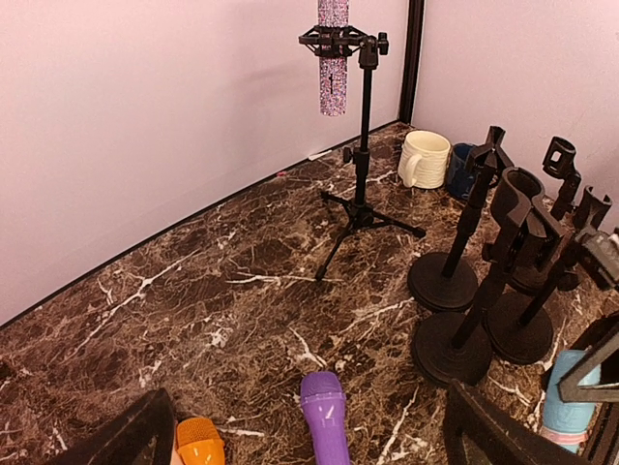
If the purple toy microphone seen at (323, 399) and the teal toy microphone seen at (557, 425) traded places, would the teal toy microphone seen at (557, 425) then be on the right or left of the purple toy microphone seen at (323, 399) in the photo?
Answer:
left
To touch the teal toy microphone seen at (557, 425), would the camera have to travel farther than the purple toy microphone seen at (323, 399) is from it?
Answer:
no
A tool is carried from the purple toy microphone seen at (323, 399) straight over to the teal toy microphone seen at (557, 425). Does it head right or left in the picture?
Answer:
right
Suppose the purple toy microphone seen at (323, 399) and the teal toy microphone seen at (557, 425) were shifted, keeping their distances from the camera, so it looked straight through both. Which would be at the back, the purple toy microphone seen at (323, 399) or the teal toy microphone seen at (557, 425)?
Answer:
the purple toy microphone
